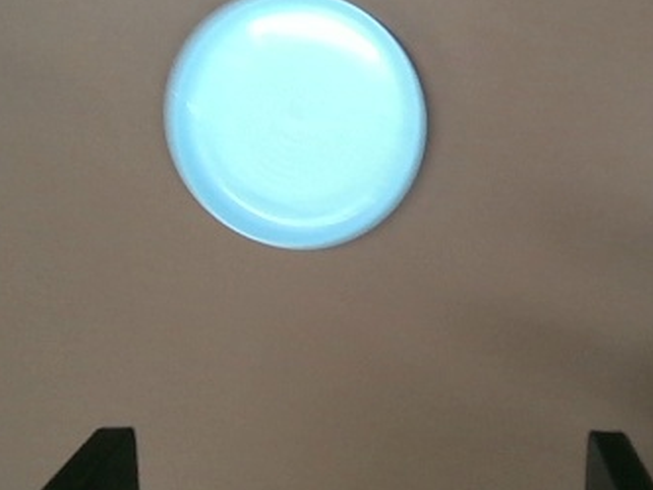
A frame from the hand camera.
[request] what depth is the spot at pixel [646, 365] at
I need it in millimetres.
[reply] About 559 mm.
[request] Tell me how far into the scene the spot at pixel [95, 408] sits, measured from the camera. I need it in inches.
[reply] About 25.2 in.
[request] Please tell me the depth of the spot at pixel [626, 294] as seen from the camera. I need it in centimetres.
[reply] About 55.1 cm.
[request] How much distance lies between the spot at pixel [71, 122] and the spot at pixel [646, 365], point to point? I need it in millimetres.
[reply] About 471 mm.
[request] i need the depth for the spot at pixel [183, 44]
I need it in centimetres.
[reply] About 57.0 cm.
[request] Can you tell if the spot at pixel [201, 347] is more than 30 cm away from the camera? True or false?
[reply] True.
